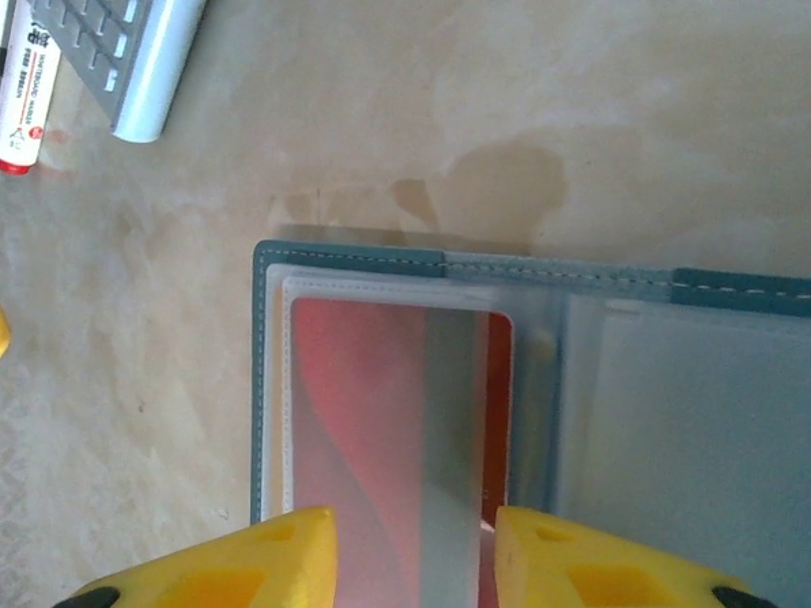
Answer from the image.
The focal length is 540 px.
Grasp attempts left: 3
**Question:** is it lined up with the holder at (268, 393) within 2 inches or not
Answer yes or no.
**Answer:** Yes.

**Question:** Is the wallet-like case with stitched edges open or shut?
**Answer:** Open

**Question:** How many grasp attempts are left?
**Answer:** There are 3 grasp attempts left.

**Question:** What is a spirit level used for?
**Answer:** It is used to check whether a surface is level or upright.

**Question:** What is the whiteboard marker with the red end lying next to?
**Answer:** A grey object with holes

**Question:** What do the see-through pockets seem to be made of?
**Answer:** They seem to be made of clear, flexible plastic.

